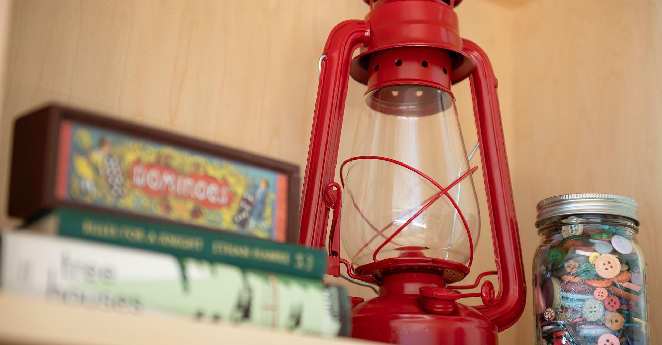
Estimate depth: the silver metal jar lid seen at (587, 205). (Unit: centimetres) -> 74.3 cm.
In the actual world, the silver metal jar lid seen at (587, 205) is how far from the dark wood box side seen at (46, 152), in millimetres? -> 414 mm.
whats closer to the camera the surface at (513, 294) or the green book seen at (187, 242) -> The green book seen at (187, 242).
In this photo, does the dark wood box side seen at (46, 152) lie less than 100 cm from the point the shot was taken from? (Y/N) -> Y.
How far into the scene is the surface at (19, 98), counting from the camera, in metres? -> 0.553 m.
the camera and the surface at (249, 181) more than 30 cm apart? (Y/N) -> Y.
